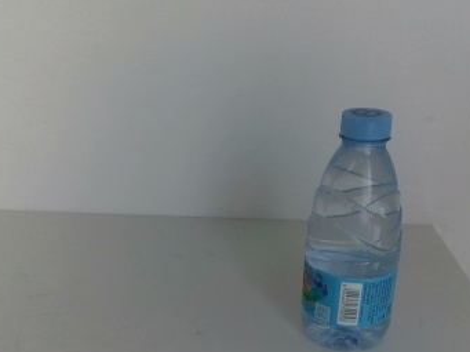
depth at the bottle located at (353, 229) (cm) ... 40.9
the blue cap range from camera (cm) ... 38.4
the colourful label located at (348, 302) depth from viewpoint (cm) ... 42.6
